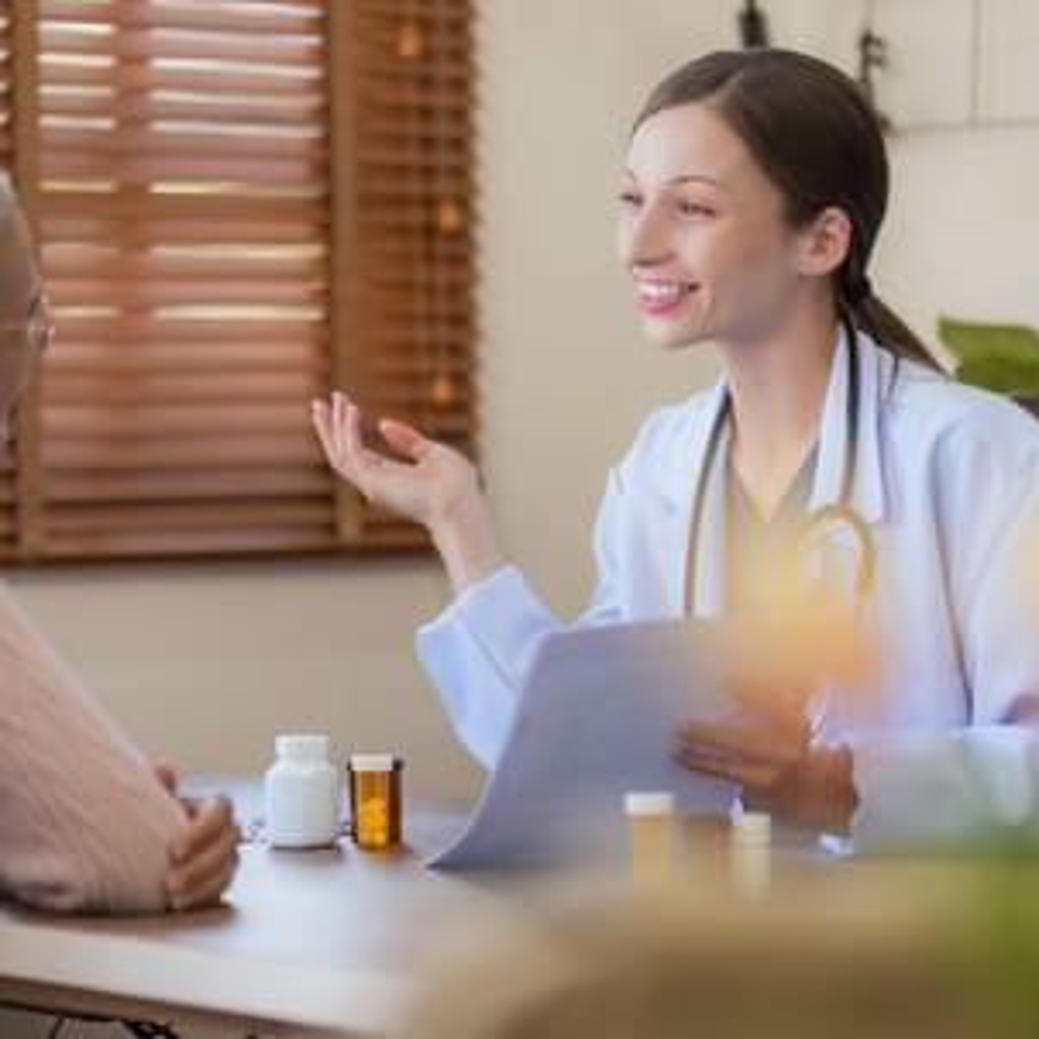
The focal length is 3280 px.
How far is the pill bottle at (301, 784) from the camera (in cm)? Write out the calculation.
Opposite edges: (301, 733), (301, 849)
Physical span: about 9.9 cm
Apparent span = 849 - 733 = 116 px
Depth = focal length * physical span / apparent span = 3280 * 9.9 / 116 = 279.9 cm
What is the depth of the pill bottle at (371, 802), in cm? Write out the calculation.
Opposite edges: (375, 752), (375, 853)
Physical span: about 8.6 cm
Apparent span = 853 - 752 = 101 px
Depth = focal length * physical span / apparent span = 3280 * 8.6 / 101 = 279.3 cm
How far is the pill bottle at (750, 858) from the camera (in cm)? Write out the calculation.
Opposite edges: (750, 811), (750, 895)
Physical span: about 5.8 cm
Apparent span = 895 - 811 = 84 px
Depth = focal length * physical span / apparent span = 3280 * 5.8 / 84 = 226.5 cm
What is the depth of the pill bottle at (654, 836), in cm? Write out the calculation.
Opposite edges: (648, 791), (657, 881)
Physical span: about 6.3 cm
Apparent span = sqrt((657 - 648)^2 + (881 - 791)^2) = 90 px
Depth = focal length * physical span / apparent span = 3280 * 6.3 / 90 = 229.6 cm
